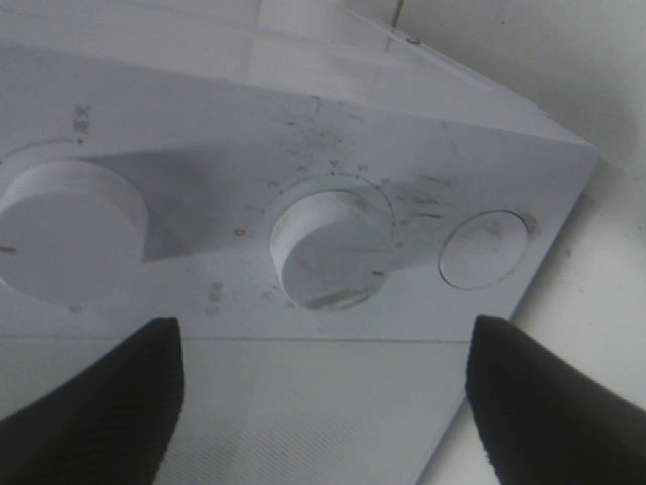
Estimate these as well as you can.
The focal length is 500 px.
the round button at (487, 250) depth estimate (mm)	187
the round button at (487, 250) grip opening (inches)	1.4
